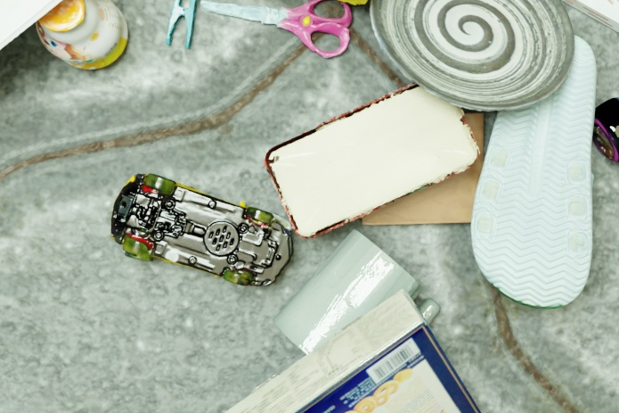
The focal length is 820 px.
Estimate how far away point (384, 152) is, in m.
0.65
